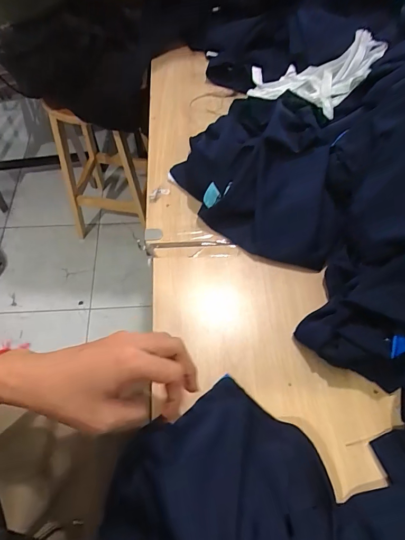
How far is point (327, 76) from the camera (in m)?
0.641
